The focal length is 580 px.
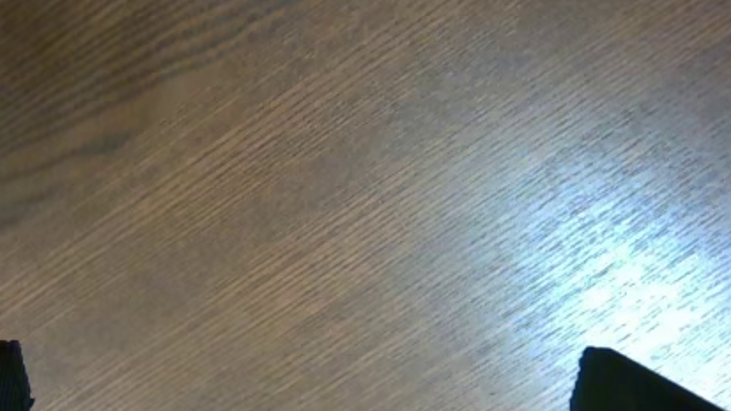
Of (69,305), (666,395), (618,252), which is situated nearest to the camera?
(666,395)

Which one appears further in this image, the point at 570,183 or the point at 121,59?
the point at 570,183

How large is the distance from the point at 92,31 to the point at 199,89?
0.044 metres

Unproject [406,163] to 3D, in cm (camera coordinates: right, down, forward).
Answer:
(1.5, -1.6, 22.2)

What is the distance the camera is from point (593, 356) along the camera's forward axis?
0.314 feet

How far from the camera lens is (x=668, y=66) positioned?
228mm

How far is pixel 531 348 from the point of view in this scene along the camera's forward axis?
0.814 ft

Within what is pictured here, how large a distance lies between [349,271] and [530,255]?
2.83 inches

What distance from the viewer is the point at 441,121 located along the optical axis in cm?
22.0

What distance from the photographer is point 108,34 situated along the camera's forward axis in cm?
19.5

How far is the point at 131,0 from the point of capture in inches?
7.62

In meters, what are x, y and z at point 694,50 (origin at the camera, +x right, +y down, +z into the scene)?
(0.123, -0.059, 0.228)

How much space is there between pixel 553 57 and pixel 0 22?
20.4cm

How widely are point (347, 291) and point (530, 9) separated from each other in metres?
0.127

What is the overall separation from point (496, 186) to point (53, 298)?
17.8 cm

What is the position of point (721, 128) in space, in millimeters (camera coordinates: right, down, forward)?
(136, -30, 237)

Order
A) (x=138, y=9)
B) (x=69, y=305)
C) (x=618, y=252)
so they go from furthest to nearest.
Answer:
(x=618, y=252)
(x=69, y=305)
(x=138, y=9)

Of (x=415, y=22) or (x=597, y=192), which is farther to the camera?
(x=597, y=192)

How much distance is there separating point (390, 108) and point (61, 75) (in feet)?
0.402

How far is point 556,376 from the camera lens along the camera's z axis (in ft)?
0.829

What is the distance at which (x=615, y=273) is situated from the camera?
0.245 meters

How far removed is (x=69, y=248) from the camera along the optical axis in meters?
0.211

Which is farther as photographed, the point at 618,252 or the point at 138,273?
the point at 618,252
